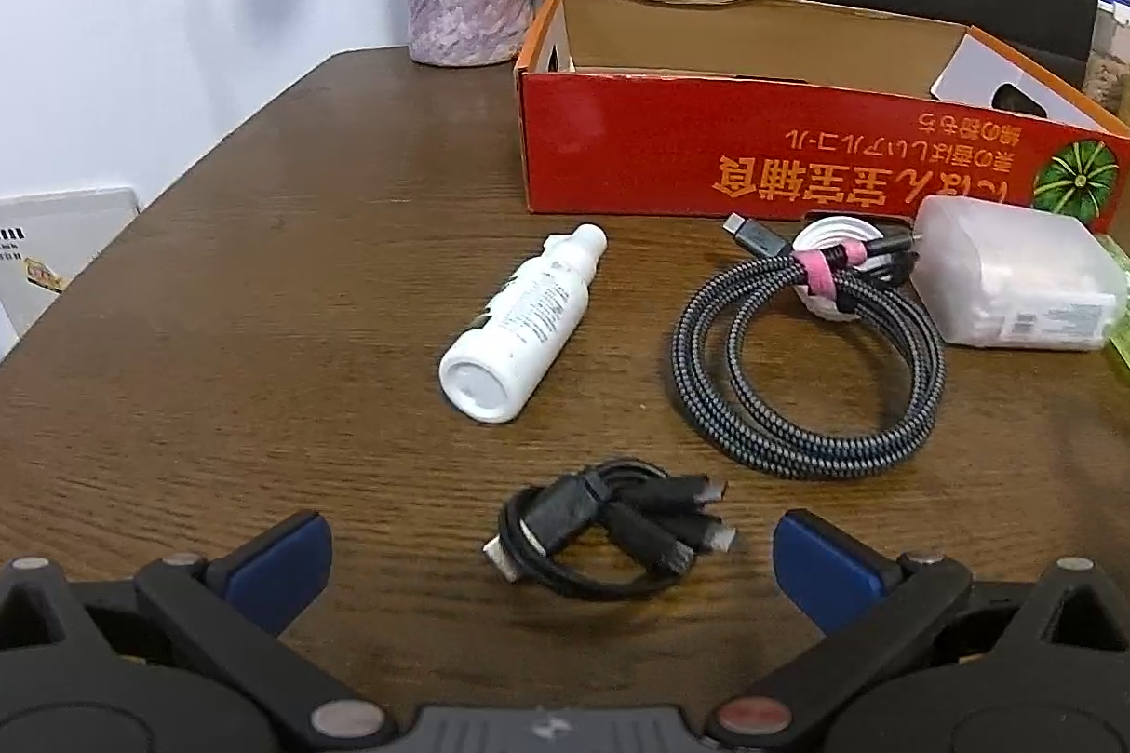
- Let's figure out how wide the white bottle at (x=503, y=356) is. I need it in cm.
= 2.7
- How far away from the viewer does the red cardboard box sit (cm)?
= 28.5
